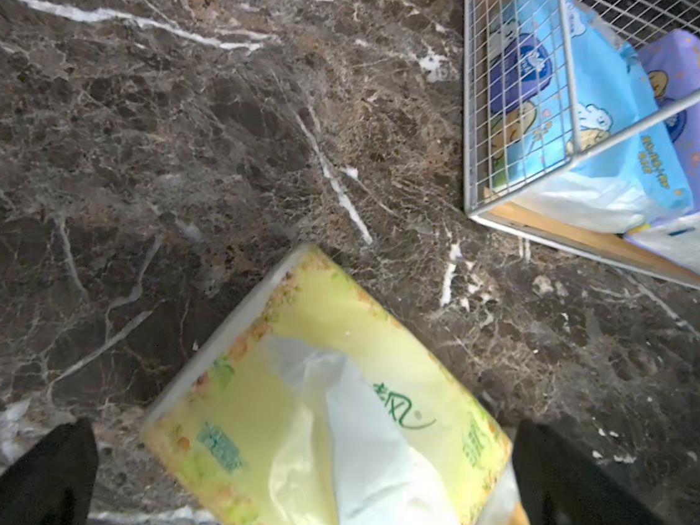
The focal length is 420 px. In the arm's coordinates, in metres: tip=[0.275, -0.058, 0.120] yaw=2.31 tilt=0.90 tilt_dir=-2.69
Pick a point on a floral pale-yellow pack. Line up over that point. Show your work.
Floral pale-yellow pack: pixel (327, 413)
Going straight down, the gripper lands at: (259, 425)
Offset right in the image ≈ 0.022 m
Offset up in the image ≈ 0.004 m
Image right, in the arm's axes = (cos(yaw), sin(yaw)) = (cos(2.31), sin(2.31)) = (-0.674, 0.739)
Image up, in the arm's axes = (-sin(yaw), cos(yaw)) = (-0.739, -0.674)
Move = offset right · image right + offset up · image up = 0.022 · (-0.674, 0.739) + 0.004 · (-0.739, -0.674) = (-0.018, 0.014) m
New position = tip + move = (0.275, -0.058) + (-0.018, 0.014) = (0.257, -0.044) m
Length of the move = √((-0.018)² + 0.014²) = 0.023 m
Lined up before moving (within 0.02 m)? 0.023 ≥ 0.02, so no
